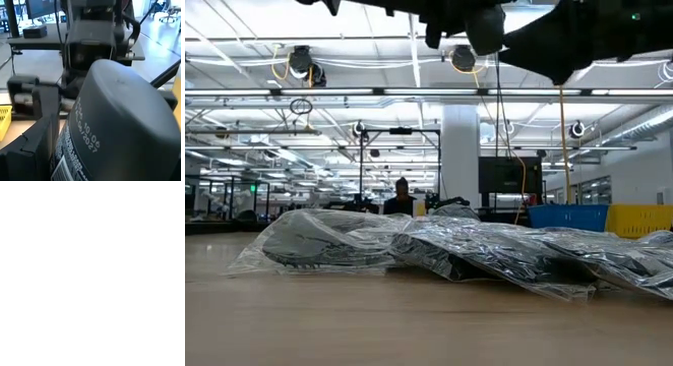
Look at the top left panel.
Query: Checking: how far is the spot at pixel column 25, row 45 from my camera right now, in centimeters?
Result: I'd say 90.0 cm.
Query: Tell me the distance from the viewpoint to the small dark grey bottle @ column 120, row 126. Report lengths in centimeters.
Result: Around 4.9 cm.
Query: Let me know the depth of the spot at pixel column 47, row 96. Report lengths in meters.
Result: The depth is 0.163 m.
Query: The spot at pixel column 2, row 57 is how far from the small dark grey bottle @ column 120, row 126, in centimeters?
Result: Around 420.4 cm, point to point.
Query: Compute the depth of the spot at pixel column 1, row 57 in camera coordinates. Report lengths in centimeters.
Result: Approximately 360.6 cm.
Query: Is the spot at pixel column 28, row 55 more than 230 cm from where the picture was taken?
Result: Yes
